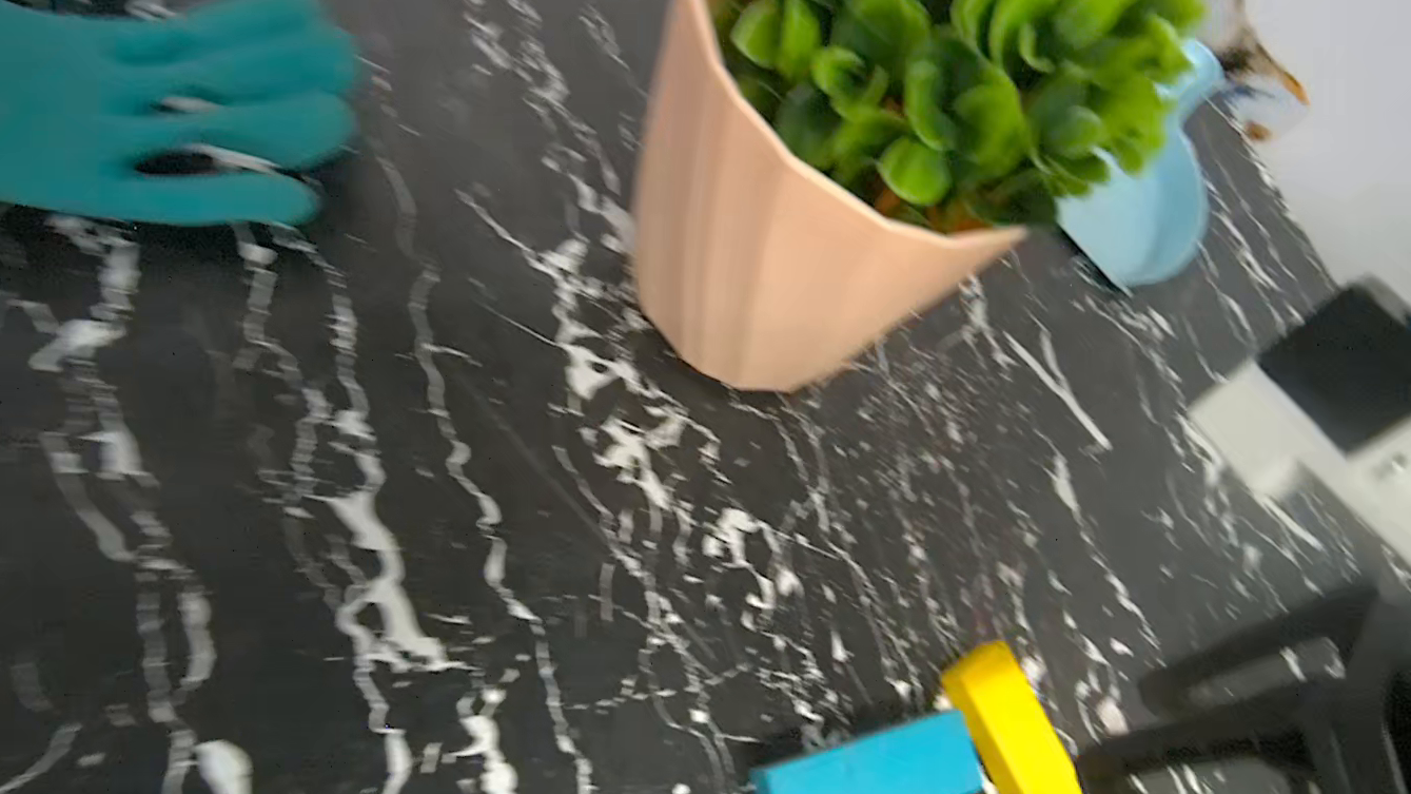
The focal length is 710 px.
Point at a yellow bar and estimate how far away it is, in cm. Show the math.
Position in the image: (1024, 758)
Edge pixels: (995, 783), (1062, 746)
Size in the image = √((1062 − 995)² + (783 − 746)²) = 77 px
Actual size ≈ 3.2 cm
Distance = focal length × actual size ÷ size in the image = 710 × 3.2 ÷ 77 = 29.5 cm
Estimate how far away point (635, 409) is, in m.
0.286
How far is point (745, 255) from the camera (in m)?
0.223
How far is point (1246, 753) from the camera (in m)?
0.175
